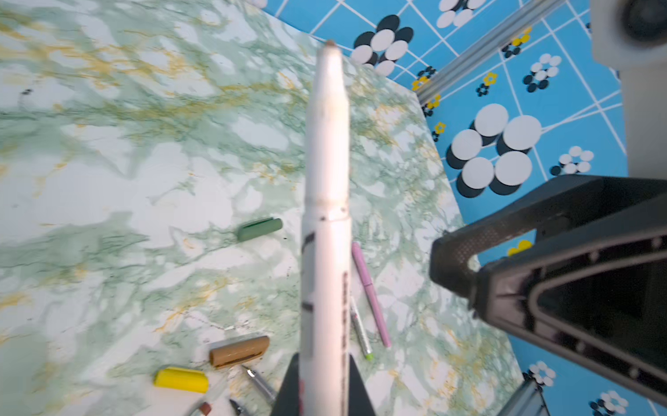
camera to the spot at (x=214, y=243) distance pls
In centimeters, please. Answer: I'd estimate 30.5 centimeters.
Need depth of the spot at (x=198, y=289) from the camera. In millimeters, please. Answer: Around 279 millimeters.
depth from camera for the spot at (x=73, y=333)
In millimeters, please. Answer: Around 212 millimeters.
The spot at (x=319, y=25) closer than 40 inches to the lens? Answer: yes
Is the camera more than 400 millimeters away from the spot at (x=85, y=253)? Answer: no
